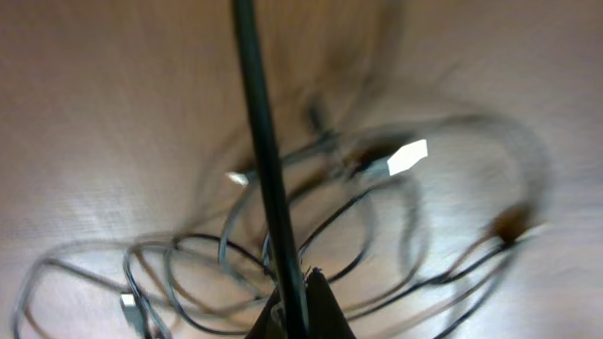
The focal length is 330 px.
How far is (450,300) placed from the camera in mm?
255

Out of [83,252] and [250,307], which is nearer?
[83,252]

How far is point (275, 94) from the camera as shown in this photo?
0.17 m

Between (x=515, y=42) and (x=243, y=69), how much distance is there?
137 millimetres

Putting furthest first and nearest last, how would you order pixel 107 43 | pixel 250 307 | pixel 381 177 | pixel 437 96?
pixel 250 307
pixel 381 177
pixel 437 96
pixel 107 43

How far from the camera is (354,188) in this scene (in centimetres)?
19.7

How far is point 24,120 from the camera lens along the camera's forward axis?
165 mm

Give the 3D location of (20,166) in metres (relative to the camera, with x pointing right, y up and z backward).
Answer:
(-0.150, 0.002, -0.177)

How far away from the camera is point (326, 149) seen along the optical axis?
0.18 meters

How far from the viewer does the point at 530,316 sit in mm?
273

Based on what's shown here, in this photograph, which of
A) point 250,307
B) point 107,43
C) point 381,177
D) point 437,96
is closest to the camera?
point 107,43

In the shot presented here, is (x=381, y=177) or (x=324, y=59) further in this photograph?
(x=381, y=177)

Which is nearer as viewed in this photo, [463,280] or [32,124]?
[32,124]

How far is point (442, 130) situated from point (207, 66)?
12.9 centimetres

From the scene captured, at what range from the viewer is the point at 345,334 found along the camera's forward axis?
0.199 ft

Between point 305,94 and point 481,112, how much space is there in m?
0.10

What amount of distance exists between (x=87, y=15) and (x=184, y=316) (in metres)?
0.20

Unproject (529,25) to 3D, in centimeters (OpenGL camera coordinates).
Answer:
(11.2, 7.1, -15.7)

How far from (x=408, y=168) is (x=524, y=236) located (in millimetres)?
113

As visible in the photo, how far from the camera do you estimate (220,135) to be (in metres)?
0.17

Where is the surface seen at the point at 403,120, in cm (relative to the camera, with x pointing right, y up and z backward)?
(5.6, 2.7, -17.7)

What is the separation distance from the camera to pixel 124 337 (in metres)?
0.25

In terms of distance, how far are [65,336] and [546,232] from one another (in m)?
0.36
